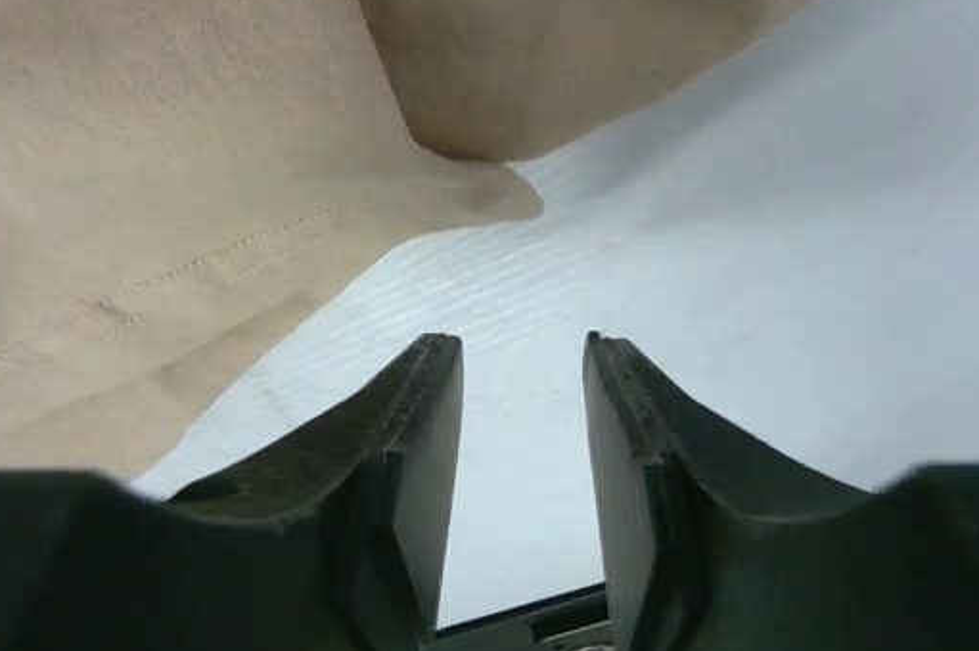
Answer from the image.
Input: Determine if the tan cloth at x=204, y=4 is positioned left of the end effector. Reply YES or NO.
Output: YES
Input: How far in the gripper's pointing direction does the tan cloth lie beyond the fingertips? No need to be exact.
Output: roughly 1 inch
